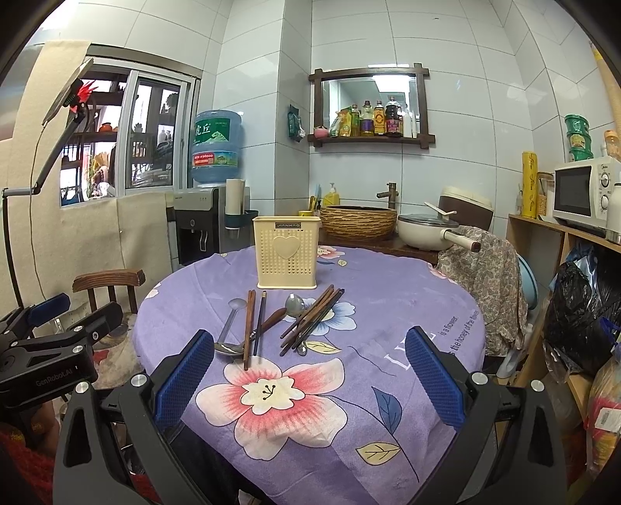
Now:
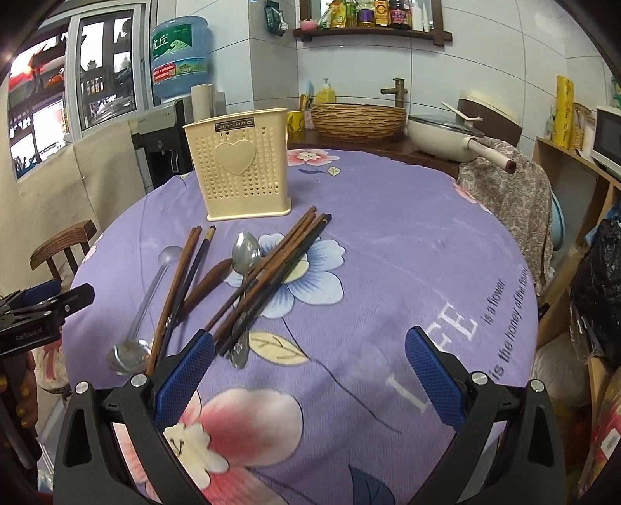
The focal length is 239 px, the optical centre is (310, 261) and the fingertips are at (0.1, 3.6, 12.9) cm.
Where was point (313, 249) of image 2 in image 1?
[335, 307]
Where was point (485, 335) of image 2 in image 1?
[441, 339]
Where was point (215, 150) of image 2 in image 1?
[274, 240]
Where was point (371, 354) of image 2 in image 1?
[375, 345]
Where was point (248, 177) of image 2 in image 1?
[292, 261]
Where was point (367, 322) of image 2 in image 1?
[371, 333]
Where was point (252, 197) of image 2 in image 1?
[292, 275]
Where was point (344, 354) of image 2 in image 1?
[361, 343]
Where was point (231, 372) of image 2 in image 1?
[298, 357]
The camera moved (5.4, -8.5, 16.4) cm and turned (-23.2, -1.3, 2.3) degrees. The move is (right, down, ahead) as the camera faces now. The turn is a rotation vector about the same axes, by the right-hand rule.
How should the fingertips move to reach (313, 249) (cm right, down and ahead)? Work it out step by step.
In image 1: (335, 307)
Lens distortion: small
Without the rotation = (335, 307) rotated by (23.2, 1.3, -2.3) degrees = (341, 208)
Parallax in y = 208 - 249 = -41 px
Pixels from centre = 208 - 261 = -53 px
Depth = (focal length * move down - pixels from centre * move ahead) / parallax = (239 * (-8.5) - (-53) * 16.4) / (-41) = (-2031.5 - (-869.2)) / (-41) = -1162.3 / (-41) = 28.3 cm
Right of the camera = (x - centre x) * depth / focal length = (313 - 310) * 28.3 / 239 = 0.4 cm
Down from the camera = (y - centre y) * depth / focal length = (249 - 261) * 28.3 / 239 = -1.4 cm
Offset = (right, down, depth) - fingertips = (0.4, -1.4, 28.3) - (0.1, 3.6, 12.9) = (0.3, -5.0, 15.4) cm
Between the fingers? no
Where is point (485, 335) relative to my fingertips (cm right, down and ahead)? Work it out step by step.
In image 1: (441, 339)
Lens distortion: large, but it mostly cancels out here
Without the rotation = (441, 339) rotated by (23.2, 1.3, -2.3) degrees = (444, 235)
Parallax in y = 235 - 335 = -100 px
Pixels from centre = 235 - 261 = -26 px
Depth = (focal length * move down - pixels from centre * move ahead) / parallax = (239 * (-8.5) - (-26) * 16.4) / (-100) = (-2031.5 - (-426.4)) / (-100) = -1605.1 / (-100) = 16.1 cm
Right of the camera: about 15.5 cm
Down from the camera: about 6.5 cm
Offset = (right, down, depth) - fingertips = (15.5, 6.5, 16.1) - (0.1, 3.6, 12.9) = (15.4, 2.9, 3.2) cm
Between the fingers? no
